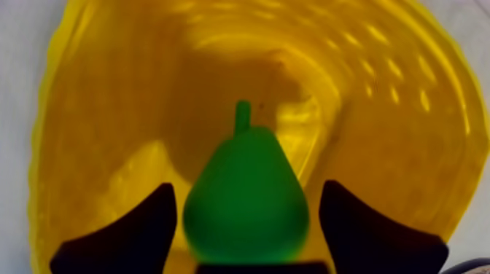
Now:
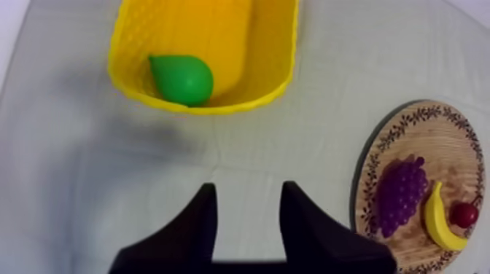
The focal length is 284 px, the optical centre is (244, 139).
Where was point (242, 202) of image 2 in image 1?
out of view
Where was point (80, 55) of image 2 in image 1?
[14, 118]
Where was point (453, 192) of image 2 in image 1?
out of view
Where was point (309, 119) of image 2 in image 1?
out of view
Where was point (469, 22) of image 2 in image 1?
out of view
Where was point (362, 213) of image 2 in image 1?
out of view
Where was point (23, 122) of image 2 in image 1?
out of view
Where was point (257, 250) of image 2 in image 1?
out of view
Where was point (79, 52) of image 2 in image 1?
[11, 112]
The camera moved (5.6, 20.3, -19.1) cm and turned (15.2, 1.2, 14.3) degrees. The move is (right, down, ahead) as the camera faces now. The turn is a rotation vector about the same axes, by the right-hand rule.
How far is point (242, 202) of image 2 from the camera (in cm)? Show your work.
In image 1: out of view, so can't triangulate
Estimated depth ≈ 37.9 cm
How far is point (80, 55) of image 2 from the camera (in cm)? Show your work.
In image 1: (14, 118)
Lens distortion: too large to triangulate
Estimated depth ≈ 35.7 cm
